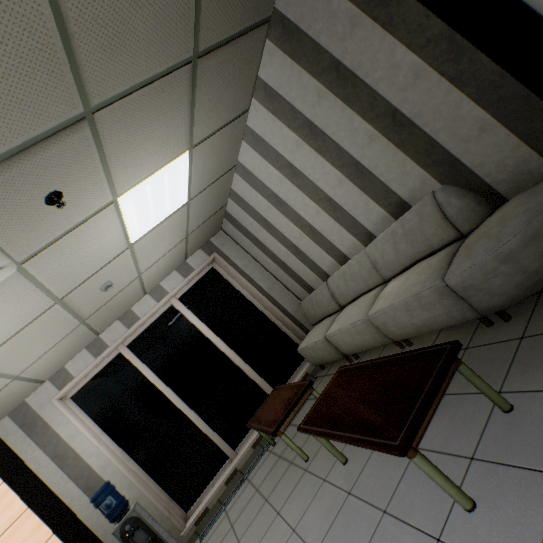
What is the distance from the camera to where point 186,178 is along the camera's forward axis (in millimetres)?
3874

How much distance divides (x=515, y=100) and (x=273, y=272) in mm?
4536

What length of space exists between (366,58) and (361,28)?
8.4 inches

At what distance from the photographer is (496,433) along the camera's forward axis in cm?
194

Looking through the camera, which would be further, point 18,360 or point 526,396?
point 18,360

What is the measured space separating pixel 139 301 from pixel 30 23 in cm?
460

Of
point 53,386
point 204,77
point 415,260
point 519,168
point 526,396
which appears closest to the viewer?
point 526,396

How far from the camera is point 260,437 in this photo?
5317mm

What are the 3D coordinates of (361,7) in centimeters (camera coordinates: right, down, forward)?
(69, -203, 258)

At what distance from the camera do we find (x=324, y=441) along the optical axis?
2979mm

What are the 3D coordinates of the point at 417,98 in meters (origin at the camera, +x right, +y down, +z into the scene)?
(1.20, -1.42, 2.74)

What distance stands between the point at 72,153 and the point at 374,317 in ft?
10.7

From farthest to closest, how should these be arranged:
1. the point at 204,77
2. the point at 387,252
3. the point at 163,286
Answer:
the point at 163,286 > the point at 387,252 > the point at 204,77

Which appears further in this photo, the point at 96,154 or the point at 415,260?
the point at 415,260

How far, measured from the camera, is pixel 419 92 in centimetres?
270

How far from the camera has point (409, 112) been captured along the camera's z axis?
2853 mm

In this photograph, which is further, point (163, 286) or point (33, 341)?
point (163, 286)

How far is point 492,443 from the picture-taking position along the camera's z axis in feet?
6.26

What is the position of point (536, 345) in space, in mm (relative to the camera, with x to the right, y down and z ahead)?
(1801, 508, 2226)

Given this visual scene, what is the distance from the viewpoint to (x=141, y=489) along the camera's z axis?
4.59m

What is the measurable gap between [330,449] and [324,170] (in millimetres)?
3004

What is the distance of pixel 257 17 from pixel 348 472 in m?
4.10

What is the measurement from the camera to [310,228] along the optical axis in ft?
15.6
